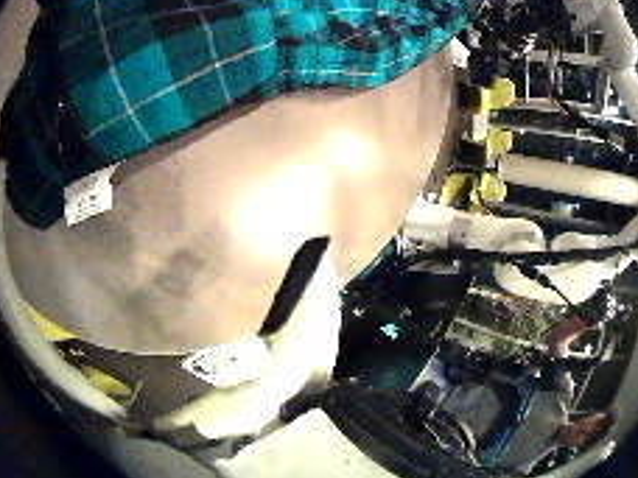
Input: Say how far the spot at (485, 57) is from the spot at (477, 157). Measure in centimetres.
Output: 325.2cm
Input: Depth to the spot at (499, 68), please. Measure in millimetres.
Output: 205mm
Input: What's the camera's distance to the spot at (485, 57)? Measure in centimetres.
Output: 20.6cm
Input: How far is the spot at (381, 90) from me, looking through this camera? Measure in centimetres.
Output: 21.9cm
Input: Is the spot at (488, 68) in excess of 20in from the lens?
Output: no
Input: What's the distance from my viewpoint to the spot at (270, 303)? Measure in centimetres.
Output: 23.3cm
